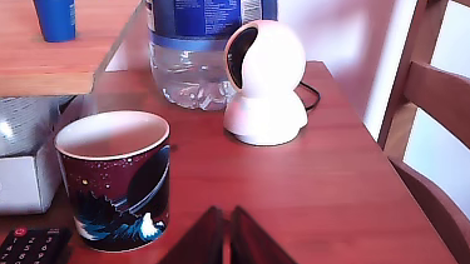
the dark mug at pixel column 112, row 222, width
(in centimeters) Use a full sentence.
For the dark mug at pixel column 112, row 222, the width is 7.6 cm.
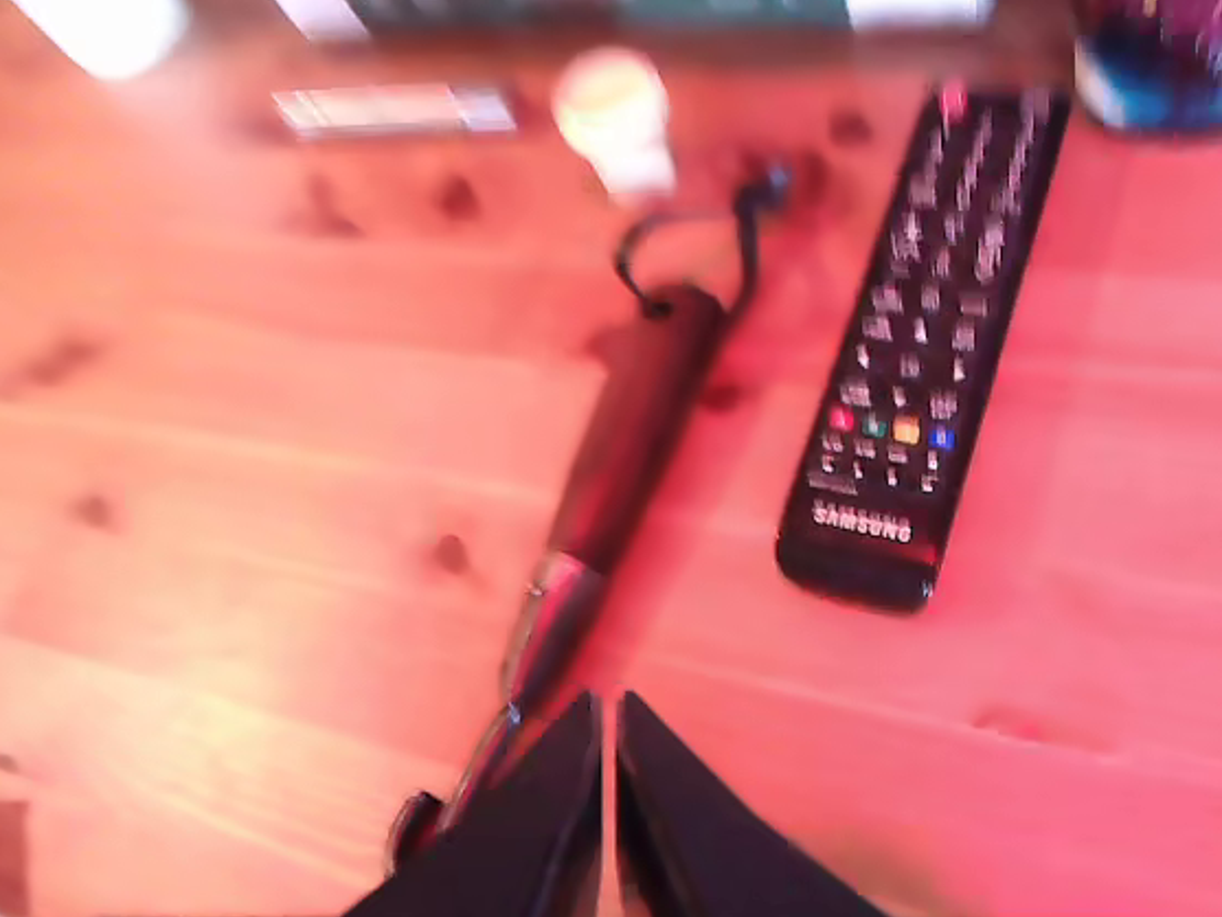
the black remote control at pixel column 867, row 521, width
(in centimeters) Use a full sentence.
For the black remote control at pixel column 867, row 521, the width is 4.3 cm.
